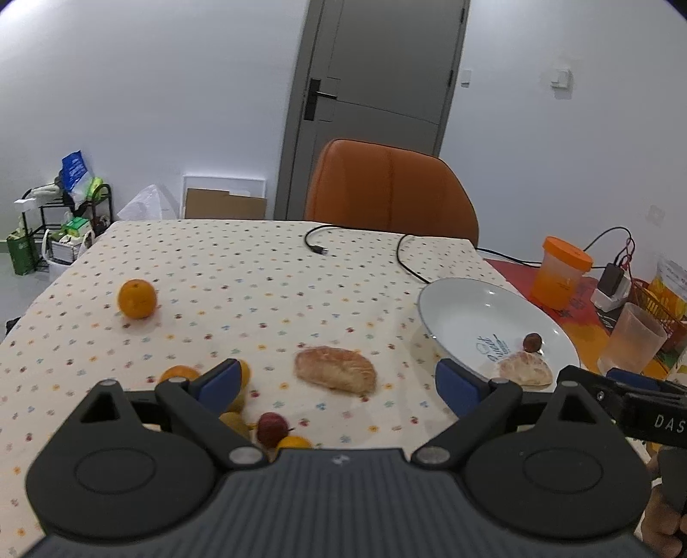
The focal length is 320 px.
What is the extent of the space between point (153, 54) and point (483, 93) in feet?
5.598

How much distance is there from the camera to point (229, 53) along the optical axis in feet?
4.011

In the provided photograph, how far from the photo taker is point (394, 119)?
1567 mm

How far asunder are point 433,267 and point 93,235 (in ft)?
5.219

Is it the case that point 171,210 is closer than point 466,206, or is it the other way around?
point 466,206

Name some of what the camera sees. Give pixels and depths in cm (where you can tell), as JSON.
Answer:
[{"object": "plate", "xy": [464, 313], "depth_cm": 37.6}, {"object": "orange chair", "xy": [387, 189], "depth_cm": 73.1}, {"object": "black cable", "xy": [365, 229]}]

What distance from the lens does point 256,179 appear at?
63.23 inches

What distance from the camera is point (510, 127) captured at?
3.646 feet

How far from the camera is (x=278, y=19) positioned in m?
1.174

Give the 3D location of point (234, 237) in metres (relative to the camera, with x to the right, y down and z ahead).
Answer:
(-0.164, -0.076, 0.469)

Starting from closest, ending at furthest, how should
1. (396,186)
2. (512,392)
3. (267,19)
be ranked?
(512,392) < (396,186) < (267,19)

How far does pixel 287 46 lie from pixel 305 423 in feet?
5.587

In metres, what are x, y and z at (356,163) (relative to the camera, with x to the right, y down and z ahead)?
(0.033, -0.268, 0.661)

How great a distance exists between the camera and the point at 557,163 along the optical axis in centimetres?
89.0

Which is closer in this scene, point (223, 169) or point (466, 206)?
point (466, 206)

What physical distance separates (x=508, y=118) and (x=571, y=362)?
1259 mm

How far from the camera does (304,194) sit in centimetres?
170.5

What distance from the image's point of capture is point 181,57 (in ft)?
3.832
